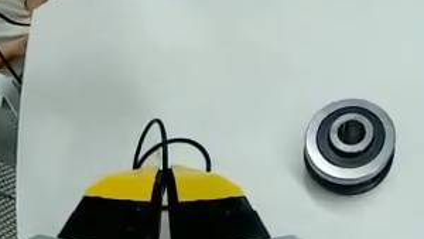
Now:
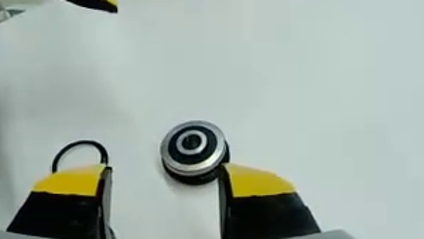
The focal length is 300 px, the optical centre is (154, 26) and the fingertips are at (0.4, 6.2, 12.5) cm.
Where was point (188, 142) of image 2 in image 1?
[345, 132]
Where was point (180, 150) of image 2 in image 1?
[335, 145]
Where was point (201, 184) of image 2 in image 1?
[355, 195]
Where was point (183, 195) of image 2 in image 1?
[333, 208]
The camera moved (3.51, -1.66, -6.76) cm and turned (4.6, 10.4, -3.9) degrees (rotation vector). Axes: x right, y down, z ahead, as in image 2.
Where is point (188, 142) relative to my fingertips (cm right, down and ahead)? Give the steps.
Same point in image 1: (345, 132)
Lens distortion: too large to triangulate
Depth ≈ 17.8 cm
Right of the camera ≈ 2.2 cm
Down from the camera ≈ 7.3 cm
From the fingertips = (right, down, depth) - fingertips = (2.2, 7.3, 17.8) - (0.4, 6.2, 12.5) = (1.8, 1.1, 5.3) cm
If I closed now, would that point be between the fingertips? no
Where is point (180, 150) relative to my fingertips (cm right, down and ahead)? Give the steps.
Same point in image 1: (335, 145)
Lens distortion: too large to triangulate
Depth ≈ 17.3 cm
Right of the camera ≈ 1.6 cm
Down from the camera ≈ 7.6 cm
From the fingertips = (right, down, depth) - fingertips = (1.6, 7.6, 17.3) - (0.4, 6.2, 12.5) = (1.2, 1.4, 4.8) cm
If I closed now, would that point be between the fingertips? no
